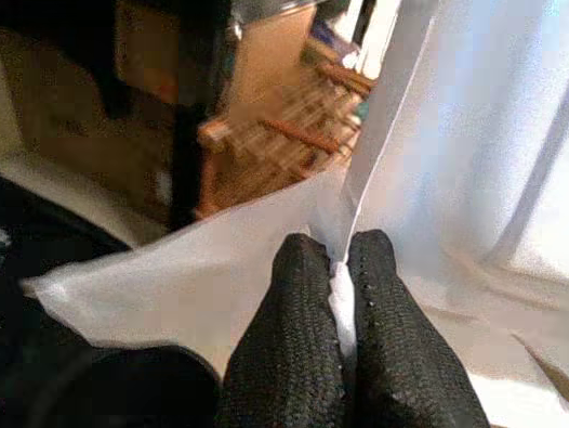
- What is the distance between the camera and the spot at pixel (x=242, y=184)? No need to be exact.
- 913 mm
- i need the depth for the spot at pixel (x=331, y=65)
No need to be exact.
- 1018 mm
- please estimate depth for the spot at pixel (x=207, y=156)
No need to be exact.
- 766 mm
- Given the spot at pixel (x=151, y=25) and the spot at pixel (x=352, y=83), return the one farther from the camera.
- the spot at pixel (x=352, y=83)
